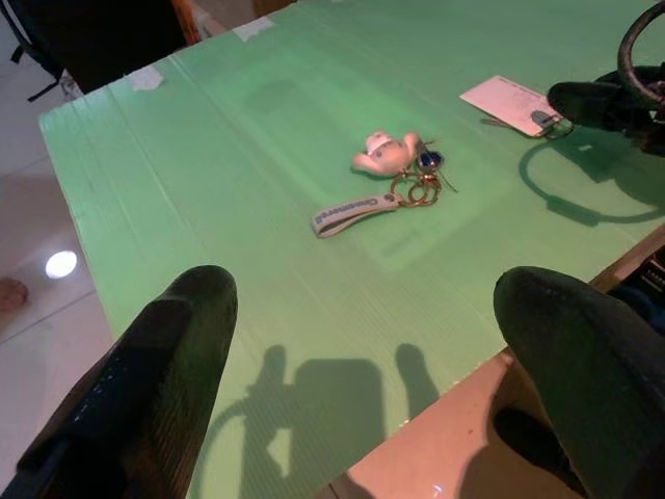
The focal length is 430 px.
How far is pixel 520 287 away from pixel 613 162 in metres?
0.300

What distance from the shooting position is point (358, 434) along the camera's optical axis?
0.228 meters

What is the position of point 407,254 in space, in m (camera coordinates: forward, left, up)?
(0.291, -0.050, -0.002)

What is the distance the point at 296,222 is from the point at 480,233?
133 millimetres

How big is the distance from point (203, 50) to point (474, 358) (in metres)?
0.437

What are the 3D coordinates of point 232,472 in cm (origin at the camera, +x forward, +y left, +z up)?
(22.1, 5.5, -11.6)

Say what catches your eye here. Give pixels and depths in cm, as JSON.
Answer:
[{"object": "grey strap", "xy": [348, 213], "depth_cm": 29.7}, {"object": "white figurine charm", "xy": [381, 153], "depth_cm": 31.6}]

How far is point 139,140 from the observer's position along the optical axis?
0.391 meters

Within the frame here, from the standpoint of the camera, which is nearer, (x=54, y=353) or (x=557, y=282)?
(x=557, y=282)

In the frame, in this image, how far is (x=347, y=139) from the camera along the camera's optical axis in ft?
1.196

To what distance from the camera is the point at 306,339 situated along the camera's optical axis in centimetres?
26.1

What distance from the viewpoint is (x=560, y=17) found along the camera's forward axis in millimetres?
456

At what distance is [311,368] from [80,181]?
0.892 feet

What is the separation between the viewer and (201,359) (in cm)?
7.7

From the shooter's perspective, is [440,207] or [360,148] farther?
[360,148]

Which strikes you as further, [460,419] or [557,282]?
[460,419]

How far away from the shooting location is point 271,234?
311 mm

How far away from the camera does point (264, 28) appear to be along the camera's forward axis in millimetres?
493
